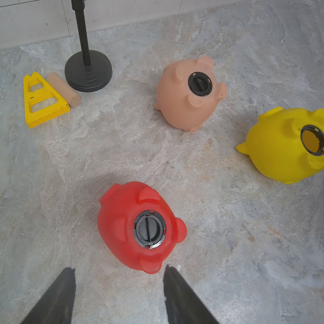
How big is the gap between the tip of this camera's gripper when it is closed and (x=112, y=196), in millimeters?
161

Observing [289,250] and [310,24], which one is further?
[310,24]

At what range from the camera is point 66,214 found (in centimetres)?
28.7

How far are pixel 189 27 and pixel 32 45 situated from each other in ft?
1.38

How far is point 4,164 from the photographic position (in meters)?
0.29

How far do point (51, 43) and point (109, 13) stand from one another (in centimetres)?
17.3

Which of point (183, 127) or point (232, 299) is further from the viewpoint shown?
point (183, 127)

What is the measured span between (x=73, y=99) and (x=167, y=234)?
31.0cm

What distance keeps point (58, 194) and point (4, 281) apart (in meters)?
0.15

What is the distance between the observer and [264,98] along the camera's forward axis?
47.8 cm

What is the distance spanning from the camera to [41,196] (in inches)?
11.27

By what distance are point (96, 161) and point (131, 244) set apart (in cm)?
18.1

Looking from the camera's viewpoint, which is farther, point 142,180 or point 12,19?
point 12,19

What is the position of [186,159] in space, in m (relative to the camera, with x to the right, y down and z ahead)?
(0.043, -0.003, 0.377)

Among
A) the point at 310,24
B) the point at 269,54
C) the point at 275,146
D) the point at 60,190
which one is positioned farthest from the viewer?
the point at 310,24

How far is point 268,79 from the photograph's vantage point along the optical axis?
50.5cm

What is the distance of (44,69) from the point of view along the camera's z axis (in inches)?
15.52

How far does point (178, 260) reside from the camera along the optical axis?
0.998ft

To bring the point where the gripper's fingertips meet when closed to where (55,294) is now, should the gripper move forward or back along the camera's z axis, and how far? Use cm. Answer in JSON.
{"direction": "back", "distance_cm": 2.8}

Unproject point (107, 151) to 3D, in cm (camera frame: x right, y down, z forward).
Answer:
(-11.0, -1.9, 34.7)

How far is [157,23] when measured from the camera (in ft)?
1.72

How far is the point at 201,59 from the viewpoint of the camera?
0.34m

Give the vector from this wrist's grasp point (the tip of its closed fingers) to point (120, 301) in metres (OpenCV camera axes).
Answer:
(-0.040, 0.145, 0.171)

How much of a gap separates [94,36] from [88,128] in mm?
271

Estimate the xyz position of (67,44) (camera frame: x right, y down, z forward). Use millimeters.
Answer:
(-246, -287, 439)

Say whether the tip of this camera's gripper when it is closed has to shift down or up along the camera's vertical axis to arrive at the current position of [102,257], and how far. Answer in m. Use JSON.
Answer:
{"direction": "down", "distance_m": 0.092}

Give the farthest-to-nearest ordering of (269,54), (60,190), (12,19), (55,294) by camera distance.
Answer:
(269,54) → (12,19) → (60,190) → (55,294)
